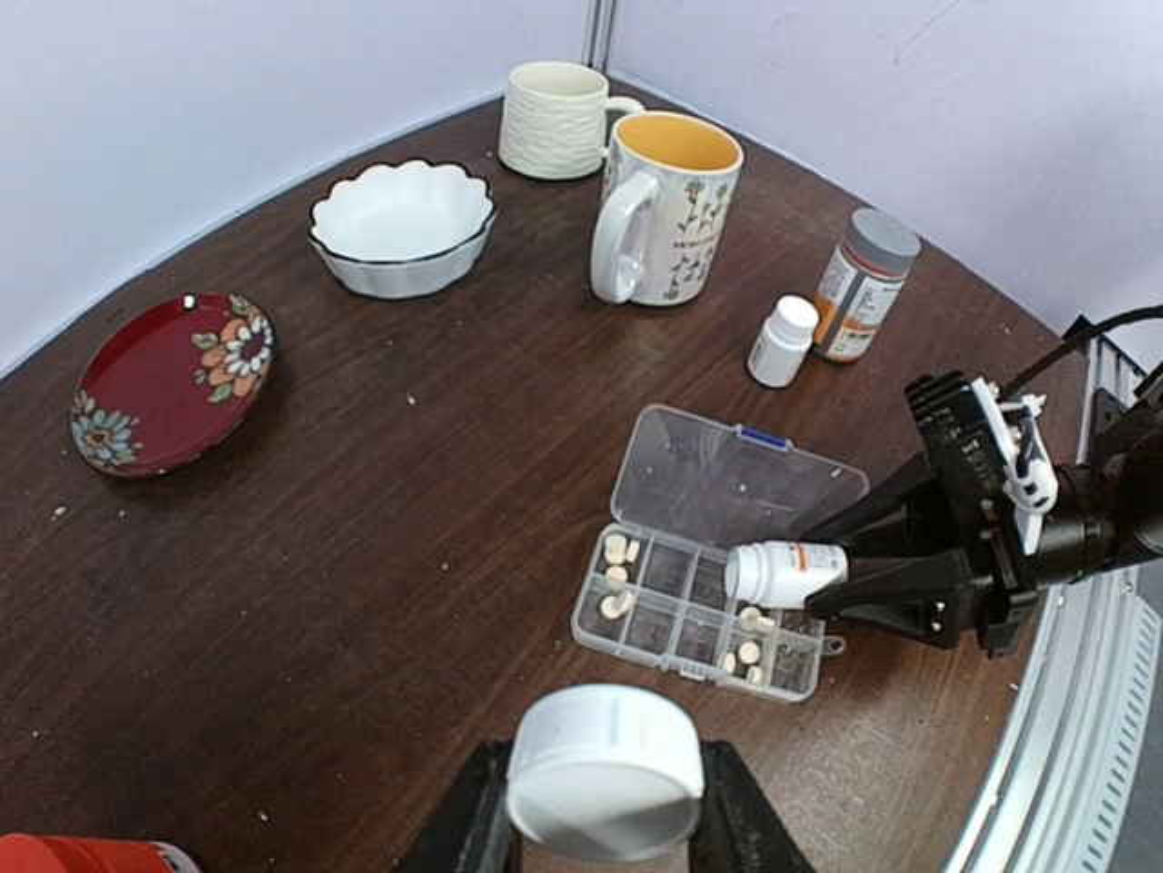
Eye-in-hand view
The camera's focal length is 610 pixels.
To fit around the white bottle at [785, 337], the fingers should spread 32 millimeters.
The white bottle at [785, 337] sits 373 millimeters from the camera.
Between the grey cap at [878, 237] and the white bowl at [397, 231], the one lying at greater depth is the white bowl.
